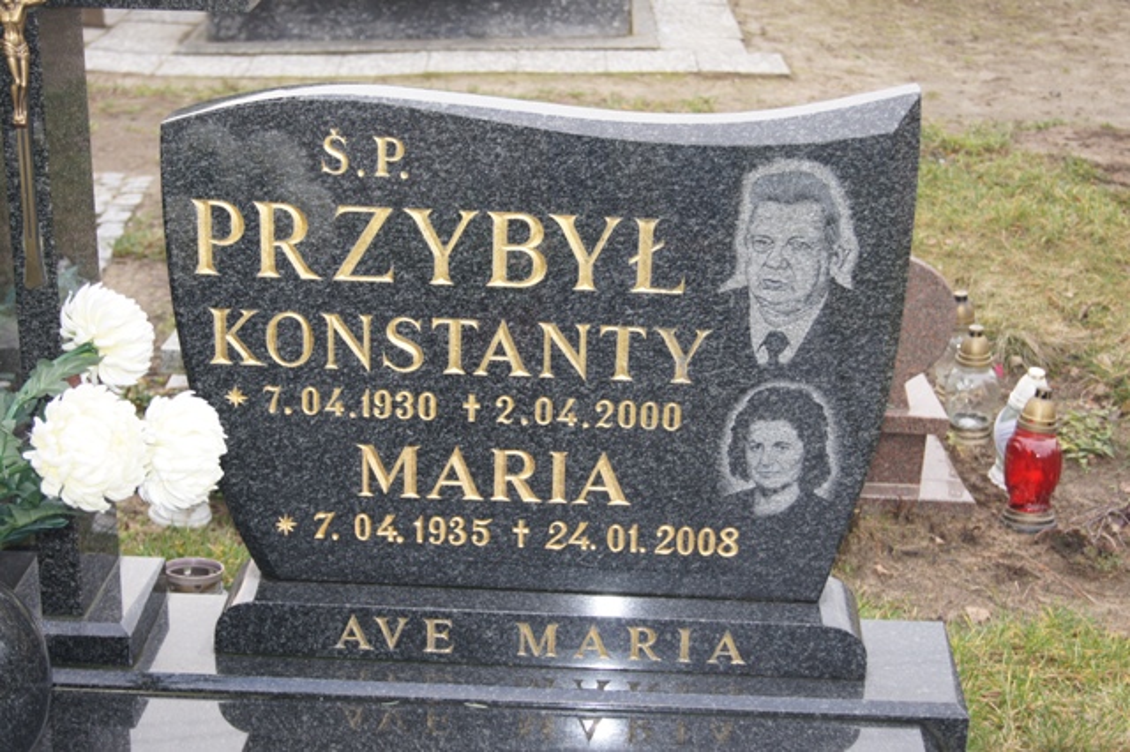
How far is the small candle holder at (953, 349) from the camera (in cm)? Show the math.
Opposite edges: (968, 292), (937, 394)
Real size: about 21.7 cm
Apparent size = sqrt((968 - 937)^2 + (394 - 292)^2) = 107 px
Focal length: about 1880 px
Depth = focal length * real size / apparent size = 1880 * 21.7 / 107 = 381.3 cm
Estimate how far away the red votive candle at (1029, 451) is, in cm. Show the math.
Opposite edges: (1037, 389), (1034, 532)
Real size: about 25.1 cm
Apparent size = sqrt((1037 - 1034)^2 + (532 - 389)^2) = 143 px
Depth = focal length * real size / apparent size = 1880 * 25.1 / 143 = 330.0 cm
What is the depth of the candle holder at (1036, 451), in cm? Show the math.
Opposite edges: (1037, 389), (1034, 532)
Real size: about 25.1 cm
Apparent size = sqrt((1037 - 1034)^2 + (532 - 389)^2) = 143 px
Depth = focal length * real size / apparent size = 1880 * 25.1 / 143 = 330.0 cm
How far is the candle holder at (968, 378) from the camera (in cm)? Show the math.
Opposite edges: (969, 325), (984, 445)
Real size: about 23.4 cm
Apparent size = sqrt((984 - 969)^2 + (445 - 325)^2) = 121 px
Depth = focal length * real size / apparent size = 1880 * 23.4 / 121 = 363.6 cm
